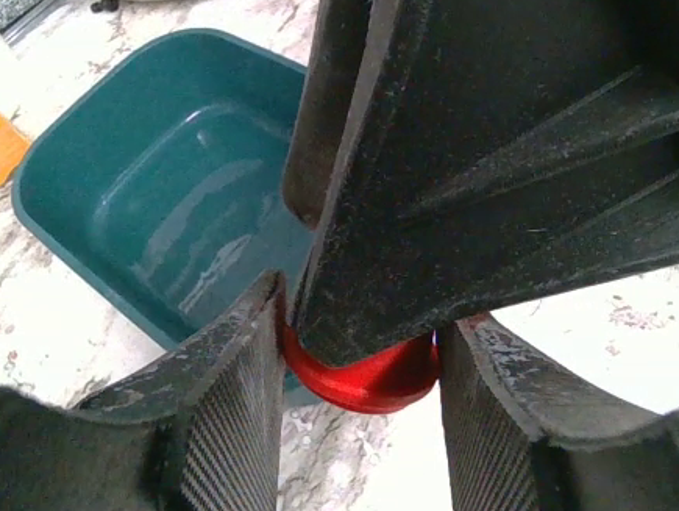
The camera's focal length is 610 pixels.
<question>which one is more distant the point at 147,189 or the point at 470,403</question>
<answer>The point at 147,189</answer>
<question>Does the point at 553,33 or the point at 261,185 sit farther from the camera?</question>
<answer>The point at 261,185</answer>
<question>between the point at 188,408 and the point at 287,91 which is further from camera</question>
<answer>The point at 287,91</answer>
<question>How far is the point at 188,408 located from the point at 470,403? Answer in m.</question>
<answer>Around 0.042 metres</answer>
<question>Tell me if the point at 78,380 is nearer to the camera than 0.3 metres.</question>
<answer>No</answer>
